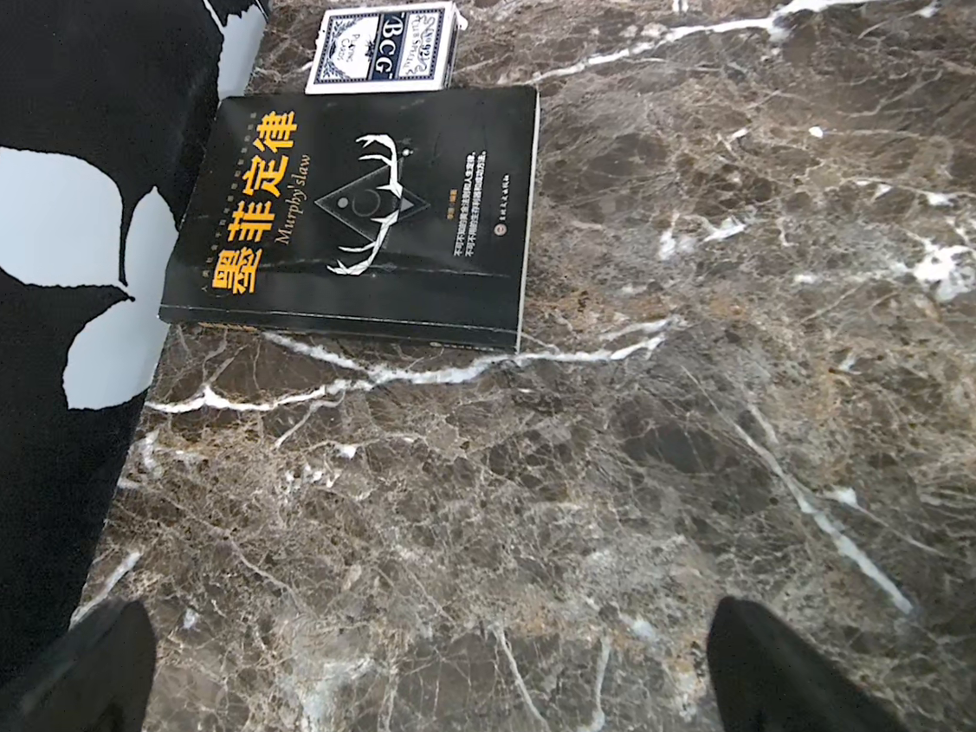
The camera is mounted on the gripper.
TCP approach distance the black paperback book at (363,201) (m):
0.26
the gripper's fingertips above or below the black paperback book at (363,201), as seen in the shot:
below
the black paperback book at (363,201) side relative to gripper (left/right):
left
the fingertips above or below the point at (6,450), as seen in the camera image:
below
